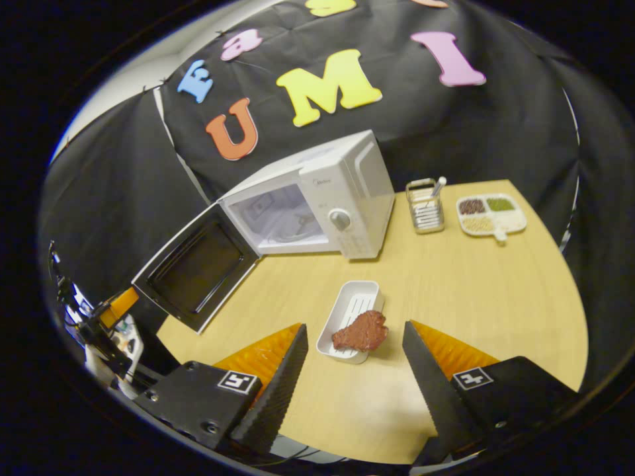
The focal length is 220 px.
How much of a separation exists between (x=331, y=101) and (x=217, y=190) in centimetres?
87.3

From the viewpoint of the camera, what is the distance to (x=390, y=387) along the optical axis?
0.20m

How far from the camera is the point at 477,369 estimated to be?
0.05m

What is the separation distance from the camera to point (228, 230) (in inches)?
22.69

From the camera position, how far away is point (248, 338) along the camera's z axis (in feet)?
1.28

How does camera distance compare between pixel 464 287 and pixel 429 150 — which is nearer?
pixel 464 287

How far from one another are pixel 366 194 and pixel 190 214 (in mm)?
1070

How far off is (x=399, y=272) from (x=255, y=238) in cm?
44.3

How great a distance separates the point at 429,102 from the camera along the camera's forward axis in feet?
1.56

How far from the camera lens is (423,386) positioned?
0.248ft

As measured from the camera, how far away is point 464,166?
1.866 feet

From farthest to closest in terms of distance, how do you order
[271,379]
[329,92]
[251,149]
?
[251,149]
[329,92]
[271,379]

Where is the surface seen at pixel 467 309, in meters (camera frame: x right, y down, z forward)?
(0.223, 0.124, 0.245)

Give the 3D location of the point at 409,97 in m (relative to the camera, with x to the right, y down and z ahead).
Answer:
(0.276, -0.531, 0.498)

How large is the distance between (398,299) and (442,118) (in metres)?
0.65

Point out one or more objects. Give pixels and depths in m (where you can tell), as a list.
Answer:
- microwave (318, 198): 0.381 m
- metal utensil holder (427, 205): 0.439 m
- white rectangular dish (350, 317)
- wooden table (483, 291): 0.253 m

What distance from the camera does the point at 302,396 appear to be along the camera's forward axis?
0.23 metres
